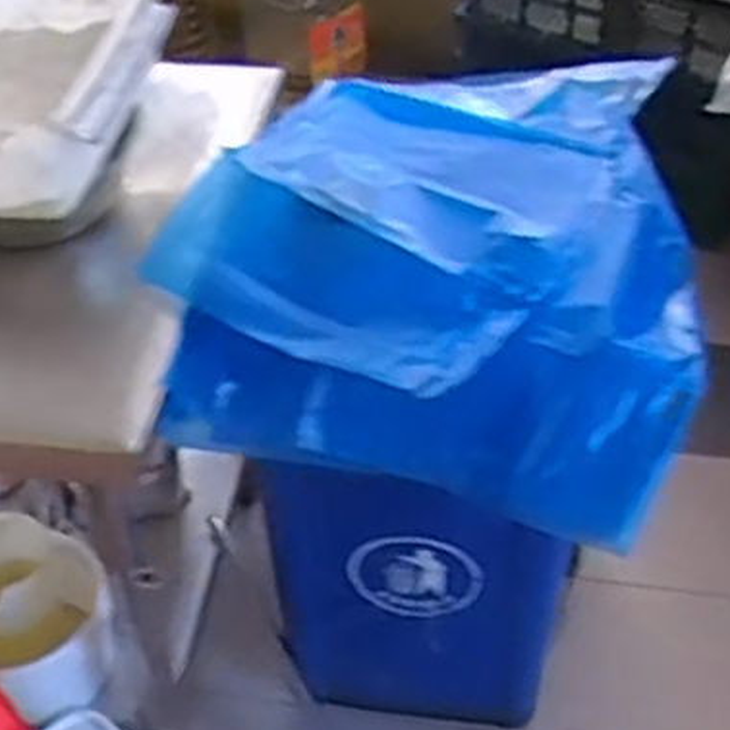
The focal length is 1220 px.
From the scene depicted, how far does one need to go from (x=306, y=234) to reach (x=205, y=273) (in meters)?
0.12

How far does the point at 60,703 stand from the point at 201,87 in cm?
85.9

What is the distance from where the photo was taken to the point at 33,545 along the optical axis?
1666 millimetres

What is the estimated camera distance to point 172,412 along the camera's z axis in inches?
50.81

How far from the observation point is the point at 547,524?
131.3 cm

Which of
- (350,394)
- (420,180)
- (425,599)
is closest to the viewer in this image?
(350,394)

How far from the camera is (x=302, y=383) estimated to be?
125.0cm

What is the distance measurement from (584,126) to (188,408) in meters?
0.65

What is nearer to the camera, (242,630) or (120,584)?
(120,584)

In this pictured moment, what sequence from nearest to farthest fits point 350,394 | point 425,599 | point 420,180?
point 350,394 < point 420,180 < point 425,599

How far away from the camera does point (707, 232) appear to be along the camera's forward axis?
101.46 inches

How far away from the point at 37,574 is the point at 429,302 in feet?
2.15

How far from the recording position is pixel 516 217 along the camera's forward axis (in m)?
1.42

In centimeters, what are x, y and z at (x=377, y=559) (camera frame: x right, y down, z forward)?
(1.6, 25.4, 159.3)

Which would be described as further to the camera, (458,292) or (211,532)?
(211,532)

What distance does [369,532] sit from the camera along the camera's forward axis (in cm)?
155.0

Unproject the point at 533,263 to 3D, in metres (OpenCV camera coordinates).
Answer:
(0.182, -0.109, 1.323)

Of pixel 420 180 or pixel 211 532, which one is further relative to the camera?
pixel 211 532

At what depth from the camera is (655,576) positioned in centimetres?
207.0

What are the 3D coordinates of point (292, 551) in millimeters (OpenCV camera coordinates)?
(-99, 255, 1663)

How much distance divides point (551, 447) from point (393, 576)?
1.370 feet

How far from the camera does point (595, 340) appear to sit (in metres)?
1.29

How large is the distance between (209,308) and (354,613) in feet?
2.04
